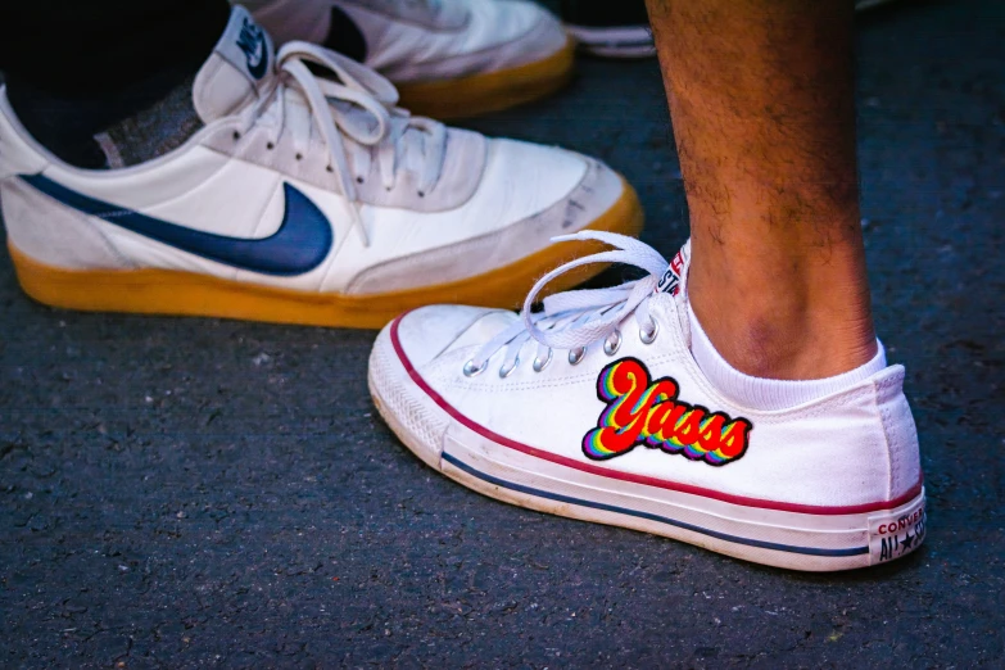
Question: Between the gum rubber sole at pixel (306, 306) and the white rubber sole at pixel (634, 498), which is nearer the lens?
Answer: Between the gum rubber sole at pixel (306, 306) and the white rubber sole at pixel (634, 498), the nearer to the camera turns out to be the white rubber sole.

Question: What distance is point (743, 331) from the camera at?
Answer: From the lens, point (743, 331) is about 626 millimeters away.

Question: How far off is point (508, 36) from whoever took this picture?
Answer: In camera coordinates, point (508, 36) has a depth of 1028 millimeters.

Question: Pick the nearer of point (120, 98) and point (796, 31).
Answer: Comparing point (120, 98) and point (796, 31), the smaller distance from the camera belongs to point (796, 31).

Question: Give an estimate of the distance between point (743, 331) and the white rubber sole at pixel (634, 498).
Answer: The distance separating point (743, 331) and the white rubber sole at pixel (634, 498) is roughly 94 millimeters.

